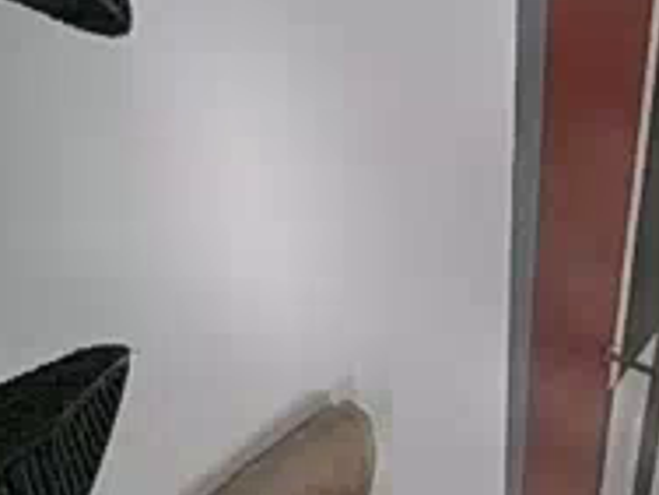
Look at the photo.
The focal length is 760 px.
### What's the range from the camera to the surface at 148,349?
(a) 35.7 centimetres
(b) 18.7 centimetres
(a) 35.7 centimetres

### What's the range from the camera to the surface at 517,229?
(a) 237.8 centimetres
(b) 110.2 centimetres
(a) 237.8 centimetres

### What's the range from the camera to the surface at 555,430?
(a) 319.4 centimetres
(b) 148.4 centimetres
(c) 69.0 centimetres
(a) 319.4 centimetres

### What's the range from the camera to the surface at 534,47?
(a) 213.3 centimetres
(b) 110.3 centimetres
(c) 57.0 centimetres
(a) 213.3 centimetres

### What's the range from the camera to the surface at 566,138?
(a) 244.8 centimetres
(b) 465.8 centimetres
(a) 244.8 centimetres

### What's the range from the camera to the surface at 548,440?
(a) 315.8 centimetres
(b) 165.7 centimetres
(a) 315.8 centimetres

